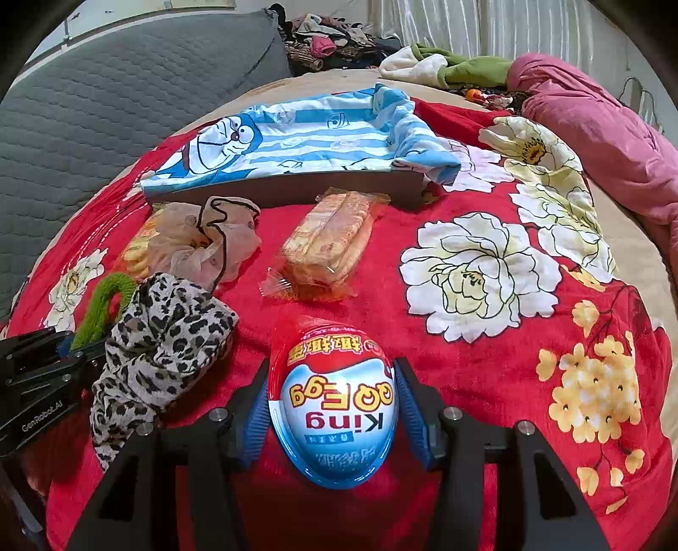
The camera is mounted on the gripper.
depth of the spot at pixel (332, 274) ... 0.136 meters
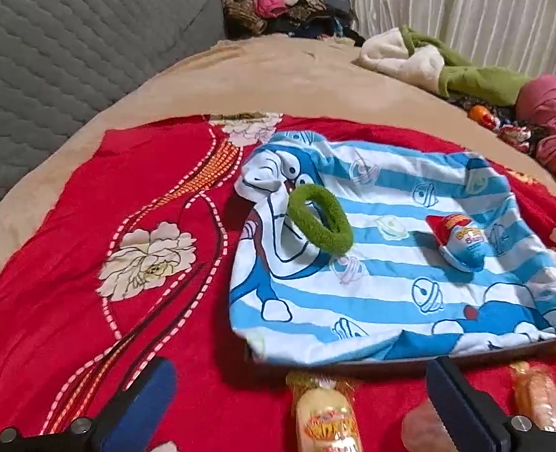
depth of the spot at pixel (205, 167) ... 0.371 meters
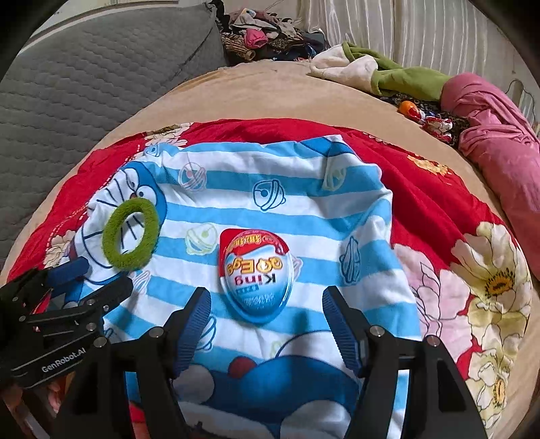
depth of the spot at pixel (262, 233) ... 0.145 meters
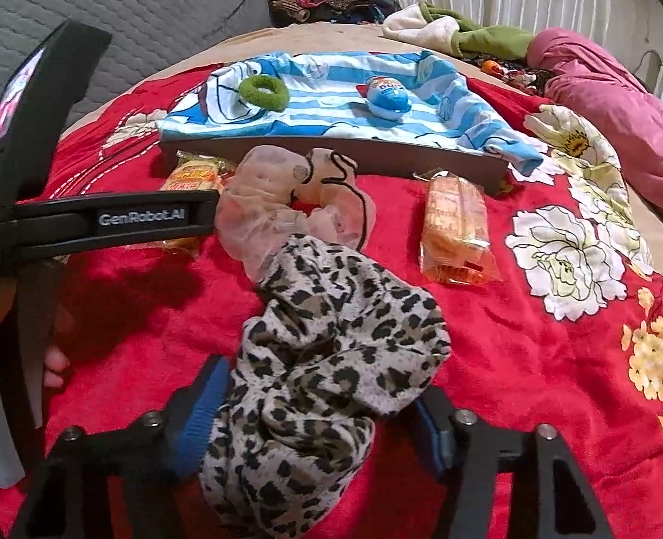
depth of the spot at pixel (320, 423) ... 0.067 meters
